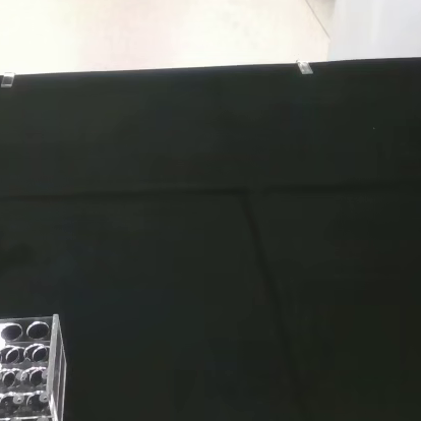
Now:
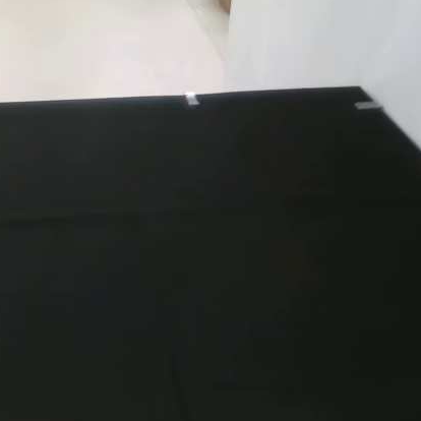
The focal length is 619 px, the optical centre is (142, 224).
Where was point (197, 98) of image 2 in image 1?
[310, 66]
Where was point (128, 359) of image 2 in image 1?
[243, 343]
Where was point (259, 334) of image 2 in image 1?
[388, 324]
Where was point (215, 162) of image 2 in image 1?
[331, 135]
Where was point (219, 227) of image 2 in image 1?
[338, 206]
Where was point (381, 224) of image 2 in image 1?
out of view
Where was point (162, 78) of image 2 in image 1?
[256, 49]
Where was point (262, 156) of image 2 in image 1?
[385, 130]
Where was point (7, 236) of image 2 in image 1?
[113, 207]
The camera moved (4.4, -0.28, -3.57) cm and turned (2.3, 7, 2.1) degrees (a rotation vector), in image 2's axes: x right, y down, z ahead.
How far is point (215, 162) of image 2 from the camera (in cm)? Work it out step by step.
In image 1: (331, 135)
Lens distortion: small
With the camera's turn undone = (331, 135) rotated by (-2.3, -7, -2.1) degrees = (247, 157)
Shift in x = 247 − 215 = 32 px
Pixels from centre = 247 − 142 = 105 px
Depth = (focal length × move right − pixels from centre × move ahead) / shift = (619 × 4.4 − 105 × (-3.57)) / 32 = (2723.6 − (-374.85)) / 32 = 3098.45 / 32 = 96.8 cm
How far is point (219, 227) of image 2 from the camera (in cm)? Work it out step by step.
In image 1: (338, 206)
Lens distortion: small
With the camera's turn undone = (338, 206) rotated by (-2.3, -7, -2.1) degrees = (257, 225)
Shift in x = 257 − 219 = 38 px
Pixels from centre = 257 − 142 = 115 px
Depth = (focal length × move right − pixels from centre × move ahead) / shift = (619 × 4.4 − 115 × (-3.57)) / 38 = (2723.6 − (-410.55)) / 38 = 3134.15 / 38 = 82.5 cm
